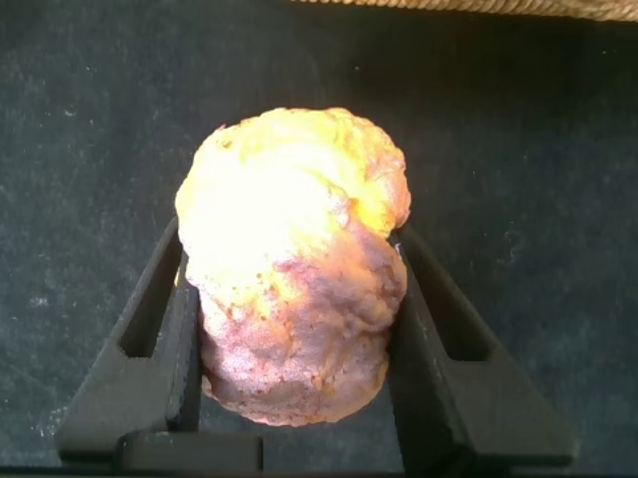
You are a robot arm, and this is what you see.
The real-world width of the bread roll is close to 0.043 m.
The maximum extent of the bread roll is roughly 0.070 m.
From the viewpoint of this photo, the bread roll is 0.081 m away.
